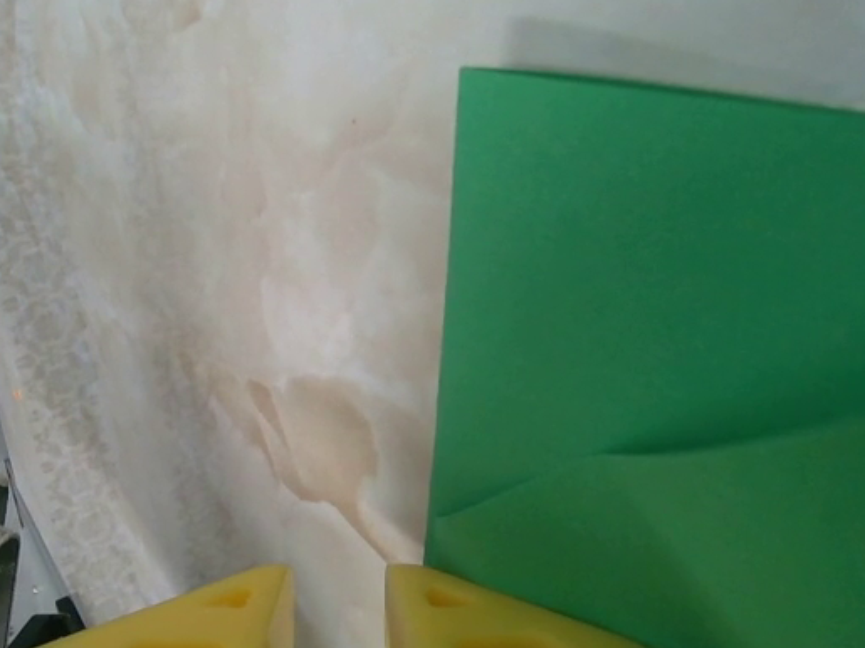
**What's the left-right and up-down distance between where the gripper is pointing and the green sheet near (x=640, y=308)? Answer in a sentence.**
2.5 cm to the right and 5.1 cm up should do it.

